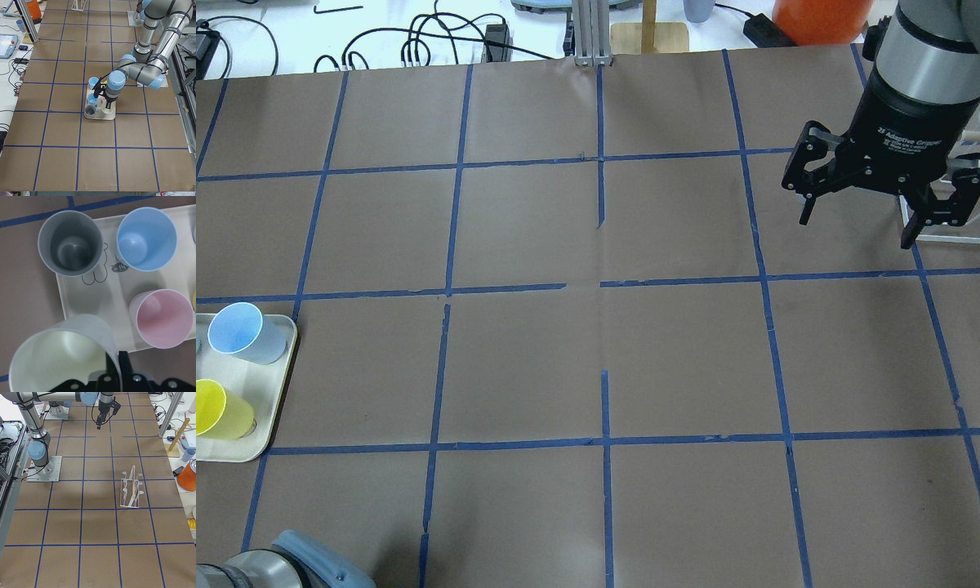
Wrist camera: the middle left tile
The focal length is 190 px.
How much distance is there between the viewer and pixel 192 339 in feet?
1.092

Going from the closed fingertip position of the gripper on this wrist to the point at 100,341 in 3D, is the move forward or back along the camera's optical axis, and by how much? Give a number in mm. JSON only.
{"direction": "back", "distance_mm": 26}

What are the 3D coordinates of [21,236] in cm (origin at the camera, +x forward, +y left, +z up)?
(29.3, 11.7, 8.8)

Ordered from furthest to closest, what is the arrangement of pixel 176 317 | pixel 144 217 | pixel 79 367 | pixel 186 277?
pixel 186 277, pixel 176 317, pixel 144 217, pixel 79 367

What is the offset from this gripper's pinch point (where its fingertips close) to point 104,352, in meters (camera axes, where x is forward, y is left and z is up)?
(0.050, 0.009, -0.006)

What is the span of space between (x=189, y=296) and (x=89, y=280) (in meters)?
0.174

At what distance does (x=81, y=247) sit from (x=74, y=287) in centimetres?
6.5

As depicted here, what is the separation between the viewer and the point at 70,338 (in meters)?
0.219

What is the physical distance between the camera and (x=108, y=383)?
10.9 centimetres

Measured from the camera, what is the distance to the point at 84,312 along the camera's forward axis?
1.016 ft

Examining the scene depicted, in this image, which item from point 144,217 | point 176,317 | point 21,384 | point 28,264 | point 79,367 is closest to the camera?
point 21,384

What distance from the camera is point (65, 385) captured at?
10.6cm

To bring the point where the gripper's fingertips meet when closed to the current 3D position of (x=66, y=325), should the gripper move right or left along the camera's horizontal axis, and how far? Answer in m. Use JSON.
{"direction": "left", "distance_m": 0.041}

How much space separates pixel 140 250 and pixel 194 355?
0.696ft

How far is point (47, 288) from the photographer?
0.303m

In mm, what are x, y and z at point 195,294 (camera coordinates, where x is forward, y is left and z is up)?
(315, -164, 0)

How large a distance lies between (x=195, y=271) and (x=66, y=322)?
0.250 meters

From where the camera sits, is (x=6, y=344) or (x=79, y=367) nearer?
(x=79, y=367)

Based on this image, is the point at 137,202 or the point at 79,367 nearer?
the point at 79,367

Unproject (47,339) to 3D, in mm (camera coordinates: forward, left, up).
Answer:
(186, 49, -44)

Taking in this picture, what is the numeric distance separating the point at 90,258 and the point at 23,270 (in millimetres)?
105

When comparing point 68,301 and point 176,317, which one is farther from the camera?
point 68,301

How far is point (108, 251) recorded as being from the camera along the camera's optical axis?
304mm

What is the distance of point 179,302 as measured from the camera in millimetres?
252

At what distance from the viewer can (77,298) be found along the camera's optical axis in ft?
1.007

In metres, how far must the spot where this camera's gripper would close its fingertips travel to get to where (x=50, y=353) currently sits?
0.069

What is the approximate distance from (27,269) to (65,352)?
0.505ft
